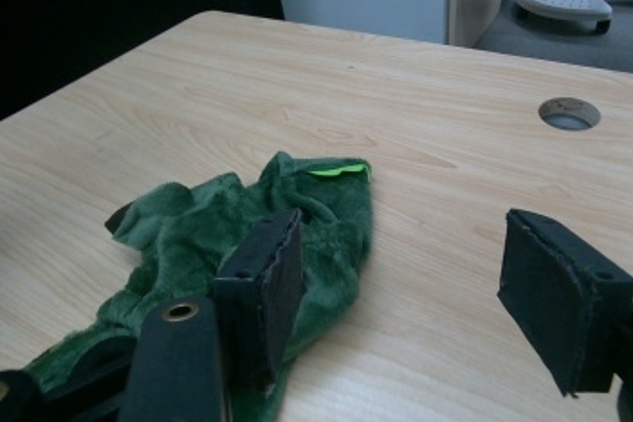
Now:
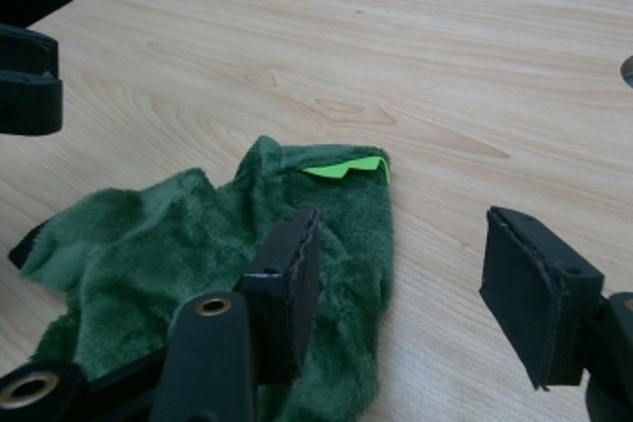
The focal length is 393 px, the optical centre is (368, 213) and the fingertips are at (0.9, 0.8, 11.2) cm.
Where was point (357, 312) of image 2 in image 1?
[344, 250]
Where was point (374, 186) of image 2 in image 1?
[359, 183]
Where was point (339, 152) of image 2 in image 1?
[335, 161]
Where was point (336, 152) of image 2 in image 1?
[333, 161]
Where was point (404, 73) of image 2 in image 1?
[383, 111]
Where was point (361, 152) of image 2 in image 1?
[351, 161]
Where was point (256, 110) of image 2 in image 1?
[272, 136]
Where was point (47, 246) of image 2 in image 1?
[134, 217]
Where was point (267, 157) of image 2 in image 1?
[284, 164]
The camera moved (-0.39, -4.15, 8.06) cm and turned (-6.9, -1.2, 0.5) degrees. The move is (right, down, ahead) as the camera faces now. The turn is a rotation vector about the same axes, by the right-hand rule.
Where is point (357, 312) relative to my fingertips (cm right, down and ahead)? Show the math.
Same point in image 1: (344, 250)
Lens distortion: small
Corrected for the turn = (344, 250) rotated by (6.9, 1.2, -0.5) degrees = (352, 203)
Disparity in y = 203 - 312 = -109 px
Pixels from centre = 203 - 213 = -10 px
Depth = (focal length * move down - pixels from centre * move ahead) / disparity = (393 * (-4.15) - (-10) * 8.06) / (-109) = (-1630.95 - (-80.6)) / (-109) = -1550.35 / (-109) = 14.2 cm
Right of the camera = (x - centre x) * depth / focal length = (357 - 368) * 14.2 / 393 = -0.4 cm
Down from the camera = (y - centre y) * depth / focal length = (312 - 213) * 14.2 / 393 = 3.6 cm
Offset = (right, down, depth) - fingertips = (-0.4, 3.6, 14.2) - (0.9, 0.8, 11.2) = (-1.3, 2.8, 3.0) cm
Between the fingers? no
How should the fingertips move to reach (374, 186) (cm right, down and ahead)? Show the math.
Same point in image 1: (359, 183)
Lens distortion: small
Corrected for the turn = (359, 183) rotated by (6.9, 1.2, -0.5) degrees = (367, 135)
Disparity in y = 135 - 186 = -51 px
Pixels from centre = 135 - 213 = -78 px
Depth = (focal length * move down - pixels from centre * move ahead) / disparity = (393 * (-4.15) - (-78) * 8.06) / (-51) = (-1630.95 - (-628.68)) / (-51) = -1002.27 / (-51) = 19.7 cm
Right of the camera = (x - centre x) * depth / focal length = (374 - 368) * 19.7 / 393 = 0.3 cm
Down from the camera = (y - centre y) * depth / focal length = (186 - 213) * 19.7 / 393 = -1.4 cm
Offset = (right, down, depth) - fingertips = (0.3, -1.4, 19.7) - (0.9, 0.8, 11.2) = (-0.6, -2.2, 8.5) cm
Between the fingers? no
